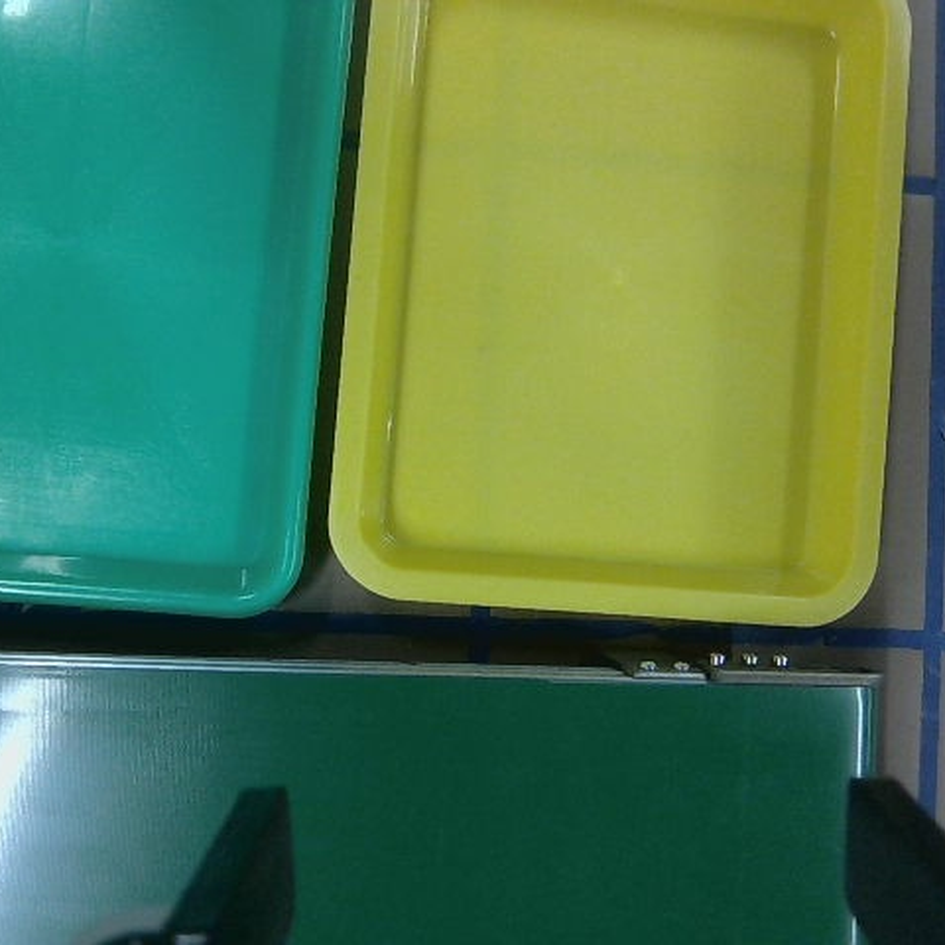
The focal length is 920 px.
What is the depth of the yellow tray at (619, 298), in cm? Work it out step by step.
True span ≈ 26.3 cm
Edges: (346, 283), (892, 317)
Apparent span = √((892 - 346)² + (317 - 283)²) = 547 px
Depth = focal length × true span / apparent span = 920 × 26.3 / 547 = 44.2 cm
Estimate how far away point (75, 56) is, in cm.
43.5
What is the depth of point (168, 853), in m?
0.372
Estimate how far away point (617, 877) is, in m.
0.388
